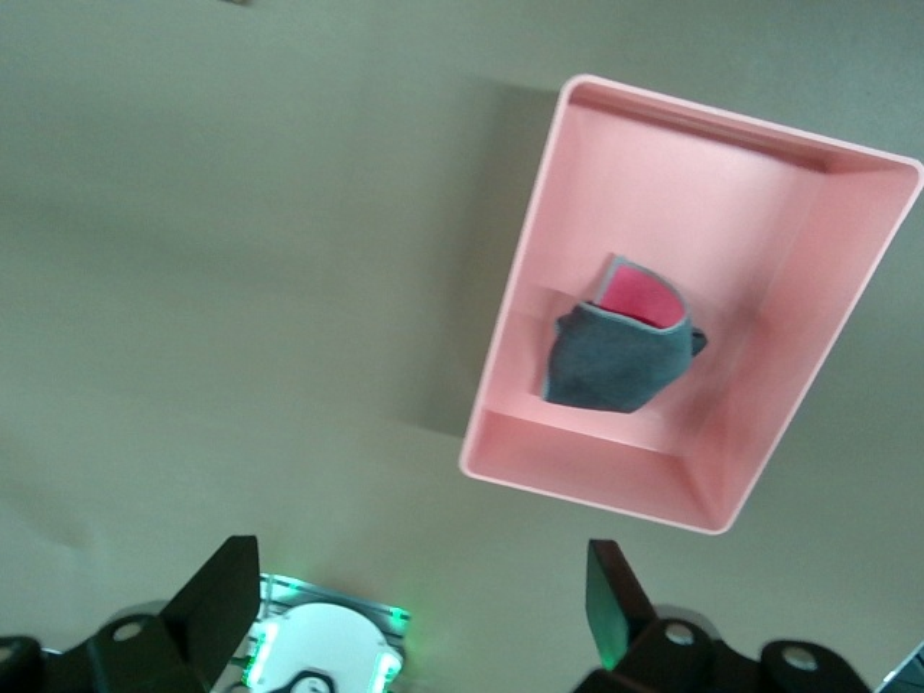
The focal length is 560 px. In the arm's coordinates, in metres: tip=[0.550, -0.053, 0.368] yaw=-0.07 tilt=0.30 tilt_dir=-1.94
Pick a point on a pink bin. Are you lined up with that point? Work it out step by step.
Pink bin: pixel (768, 220)
Going straight down, the gripper lands at: (486, 256)
Gap right in the picture ≈ 0.237 m
Gap up in the picture ≈ 0.036 m
Picture right, in the arm's axes = (cos(yaw), sin(yaw)) = (cos(-0.07), sin(-0.07)) = (0.998, -0.070)
Picture up, in the arm's axes = (-sin(yaw), cos(yaw)) = (0.070, 0.998)
Move = gap right × picture right + gap up × picture up = 0.237 × (0.998, -0.070) + 0.036 × (0.070, 0.998) = (0.239, 0.019) m
Target = tip + move = (0.550, -0.053) + (0.239, 0.019) = (0.789, -0.034) m
Distance to move = √(0.239² + 0.019²) = 0.240 m
Lined up (within 0.02 m)? 0.240 ≥ 0.02, so no
